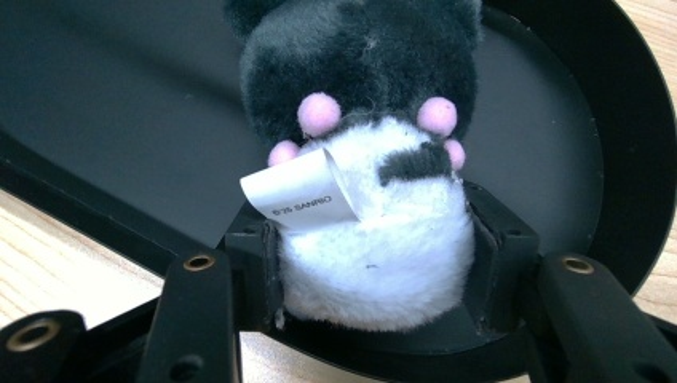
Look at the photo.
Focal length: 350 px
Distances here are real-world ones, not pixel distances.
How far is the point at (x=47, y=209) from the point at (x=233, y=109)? approx. 70 millimeters
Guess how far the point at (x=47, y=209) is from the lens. approx. 106 millimeters
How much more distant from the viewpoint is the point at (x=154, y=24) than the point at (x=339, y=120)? approx. 75 millimeters
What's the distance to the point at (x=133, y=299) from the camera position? approx. 126 millimeters
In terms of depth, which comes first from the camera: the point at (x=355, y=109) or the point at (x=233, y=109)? the point at (x=355, y=109)
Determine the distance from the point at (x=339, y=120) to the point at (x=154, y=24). approx. 124 millimeters
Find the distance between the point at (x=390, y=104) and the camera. approx. 74 millimeters
